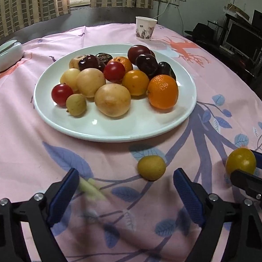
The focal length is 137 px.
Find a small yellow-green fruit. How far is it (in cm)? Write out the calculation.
Pixel: (151, 168)
Endpoints: (142, 177), (161, 157)
Size in pixels = √((161 − 142)² + (177 − 157)²) = 28 px
Actual size ≈ 2.7 cm
Distance from the camera = focal length × actual size / size in pixels = 137 × 2.7 / 28 = 13.2 cm
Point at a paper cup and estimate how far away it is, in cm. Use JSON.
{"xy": [146, 28], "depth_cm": 34.2}
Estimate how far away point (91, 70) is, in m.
0.171
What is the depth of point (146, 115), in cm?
17.7
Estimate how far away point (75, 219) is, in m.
0.104
